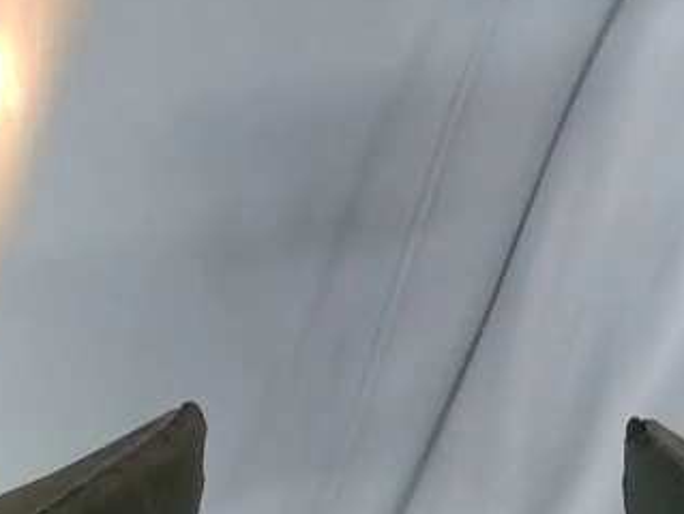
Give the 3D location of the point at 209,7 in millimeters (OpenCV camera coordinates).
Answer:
(-37, -70, 252)

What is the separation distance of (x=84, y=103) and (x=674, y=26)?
19.8 centimetres

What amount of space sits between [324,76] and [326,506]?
5.58 inches

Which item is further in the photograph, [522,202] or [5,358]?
[522,202]

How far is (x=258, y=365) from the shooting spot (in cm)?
27.1

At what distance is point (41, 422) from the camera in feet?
0.84

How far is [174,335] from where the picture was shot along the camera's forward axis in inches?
10.32

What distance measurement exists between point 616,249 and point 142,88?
0.556 ft

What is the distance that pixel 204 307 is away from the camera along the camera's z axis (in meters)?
0.26

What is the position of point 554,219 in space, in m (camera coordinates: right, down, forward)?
(0.075, -0.013, 0.291)

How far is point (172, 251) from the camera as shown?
25.9cm

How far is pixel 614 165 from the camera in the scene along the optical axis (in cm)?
29.5

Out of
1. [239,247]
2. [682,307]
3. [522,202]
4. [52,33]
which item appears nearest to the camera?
[52,33]

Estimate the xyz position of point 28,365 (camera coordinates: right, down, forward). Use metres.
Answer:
(-0.090, 0.032, 0.252)

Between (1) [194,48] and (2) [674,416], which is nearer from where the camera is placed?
(1) [194,48]

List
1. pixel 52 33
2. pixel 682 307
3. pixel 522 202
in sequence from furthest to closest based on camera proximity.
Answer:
pixel 682 307 → pixel 522 202 → pixel 52 33

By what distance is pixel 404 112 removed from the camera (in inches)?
10.69

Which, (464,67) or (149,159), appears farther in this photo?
(464,67)

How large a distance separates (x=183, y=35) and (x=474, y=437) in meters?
0.16

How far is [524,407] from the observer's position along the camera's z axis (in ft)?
0.98

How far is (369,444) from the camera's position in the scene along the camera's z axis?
285 mm

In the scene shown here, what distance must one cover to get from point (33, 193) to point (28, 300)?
0.03 metres
